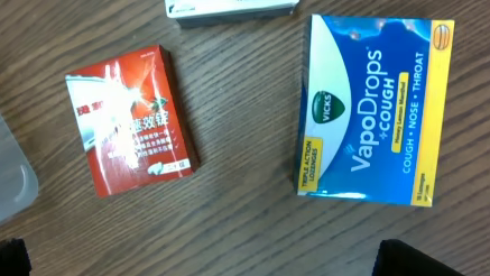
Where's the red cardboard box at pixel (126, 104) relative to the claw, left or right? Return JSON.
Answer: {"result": "left"}
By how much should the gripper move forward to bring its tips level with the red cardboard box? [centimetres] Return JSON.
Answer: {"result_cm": 15.0}
